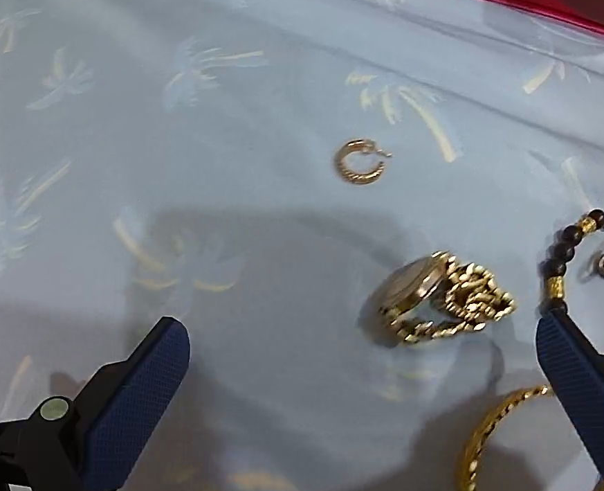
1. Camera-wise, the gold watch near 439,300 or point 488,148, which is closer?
the gold watch near 439,300
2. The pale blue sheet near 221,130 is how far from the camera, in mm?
around 163 mm
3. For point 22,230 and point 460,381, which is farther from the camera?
point 22,230
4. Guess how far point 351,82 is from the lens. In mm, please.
around 168 mm
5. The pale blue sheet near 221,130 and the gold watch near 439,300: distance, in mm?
around 104 mm
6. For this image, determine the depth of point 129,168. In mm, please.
around 159 mm
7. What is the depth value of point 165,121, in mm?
around 167 mm
